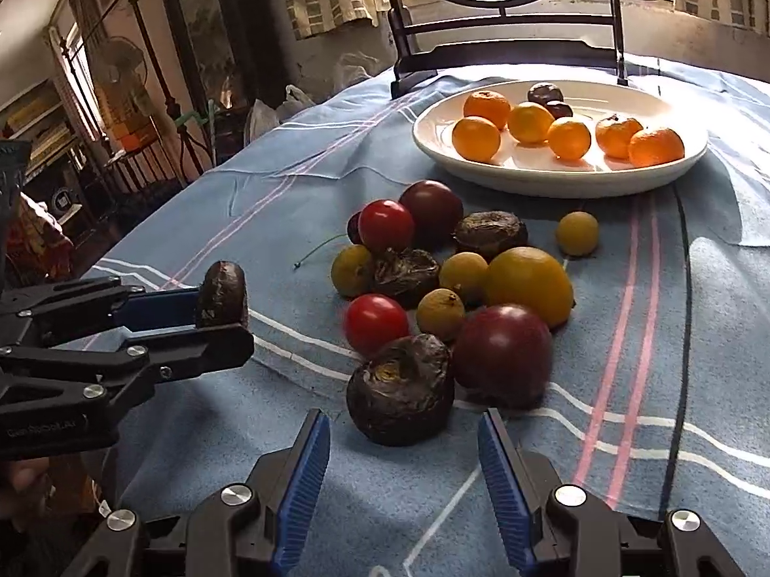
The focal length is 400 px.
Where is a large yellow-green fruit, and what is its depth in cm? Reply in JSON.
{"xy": [528, 277], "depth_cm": 16.3}
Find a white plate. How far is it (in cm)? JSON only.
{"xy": [531, 171], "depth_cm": 22.0}
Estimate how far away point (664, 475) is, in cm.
10.8
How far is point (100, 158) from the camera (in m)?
2.71
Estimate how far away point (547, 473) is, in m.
0.09
